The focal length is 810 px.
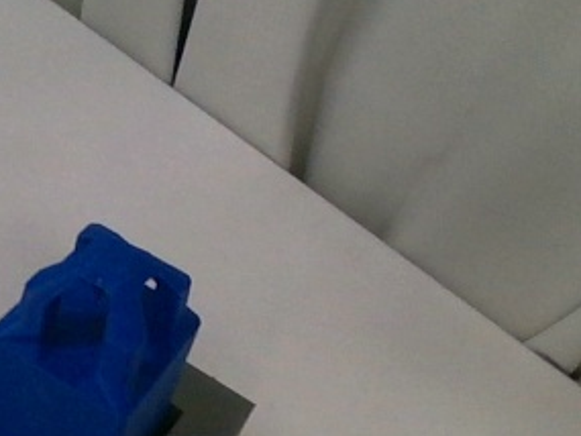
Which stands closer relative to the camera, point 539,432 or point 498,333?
point 539,432

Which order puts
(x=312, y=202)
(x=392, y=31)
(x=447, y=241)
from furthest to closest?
(x=312, y=202) → (x=447, y=241) → (x=392, y=31)

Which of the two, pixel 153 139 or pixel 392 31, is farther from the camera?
pixel 153 139

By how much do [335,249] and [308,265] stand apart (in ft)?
0.10

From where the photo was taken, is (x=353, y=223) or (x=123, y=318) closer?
(x=123, y=318)

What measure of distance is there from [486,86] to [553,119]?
0.04m

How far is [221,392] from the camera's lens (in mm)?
294

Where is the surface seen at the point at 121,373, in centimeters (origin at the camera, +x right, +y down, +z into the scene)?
(-4.4, 4.1, 20.7)

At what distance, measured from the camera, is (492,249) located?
0.49 metres

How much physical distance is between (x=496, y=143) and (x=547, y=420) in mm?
158

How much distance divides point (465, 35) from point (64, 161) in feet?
0.80

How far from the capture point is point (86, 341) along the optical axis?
0.22 metres

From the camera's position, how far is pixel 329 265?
1.671 ft

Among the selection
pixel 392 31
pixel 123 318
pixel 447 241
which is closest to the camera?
pixel 123 318

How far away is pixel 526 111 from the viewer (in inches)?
17.29

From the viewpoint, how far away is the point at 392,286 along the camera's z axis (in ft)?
1.69

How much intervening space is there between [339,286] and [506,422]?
0.400 feet

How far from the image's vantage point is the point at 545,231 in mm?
461

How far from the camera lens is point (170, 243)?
0.47m

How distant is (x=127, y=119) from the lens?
21.94 inches

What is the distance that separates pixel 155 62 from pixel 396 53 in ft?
0.64

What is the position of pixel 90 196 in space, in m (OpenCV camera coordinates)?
(-0.121, -0.013, 0.483)

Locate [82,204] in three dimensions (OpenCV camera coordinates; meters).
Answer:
(-0.124, -0.008, 0.474)
